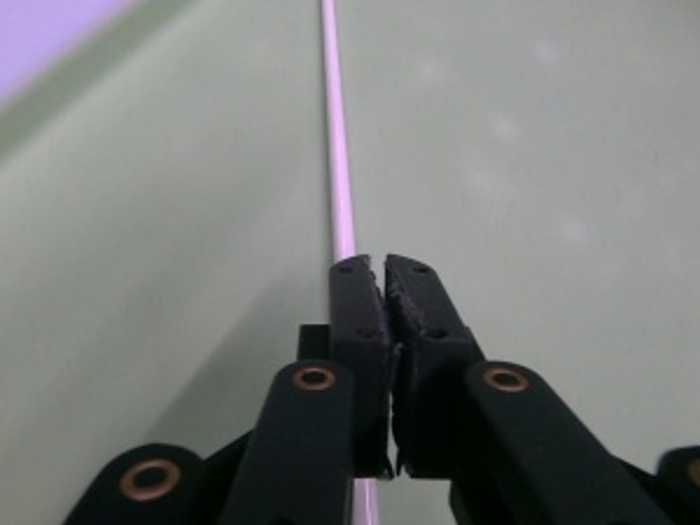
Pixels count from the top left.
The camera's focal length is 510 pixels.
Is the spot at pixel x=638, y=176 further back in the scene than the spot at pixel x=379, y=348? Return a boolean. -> true
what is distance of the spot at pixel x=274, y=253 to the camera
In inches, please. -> Seen from the camera, the spot at pixel x=274, y=253 lies at a depth of 5.6 in.
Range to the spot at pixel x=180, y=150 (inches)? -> The camera's distance to the spot at pixel x=180, y=150 comes out to 5.9 in.
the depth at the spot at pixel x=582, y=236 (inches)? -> The estimated depth of the spot at pixel x=582, y=236 from the camera is 6.4 in.
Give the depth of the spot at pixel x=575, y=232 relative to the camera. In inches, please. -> Looking through the camera, the spot at pixel x=575, y=232 is about 6.4 in away.
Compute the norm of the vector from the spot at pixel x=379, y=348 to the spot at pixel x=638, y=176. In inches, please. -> The vector from the spot at pixel x=379, y=348 to the spot at pixel x=638, y=176 has a length of 5.8 in.
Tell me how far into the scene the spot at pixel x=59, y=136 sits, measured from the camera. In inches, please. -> The distance from the camera to the spot at pixel x=59, y=136 is 5.7 in.
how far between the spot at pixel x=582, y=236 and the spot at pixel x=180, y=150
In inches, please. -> Taking depth into account, the spot at pixel x=582, y=236 and the spot at pixel x=180, y=150 are 5.0 in apart.
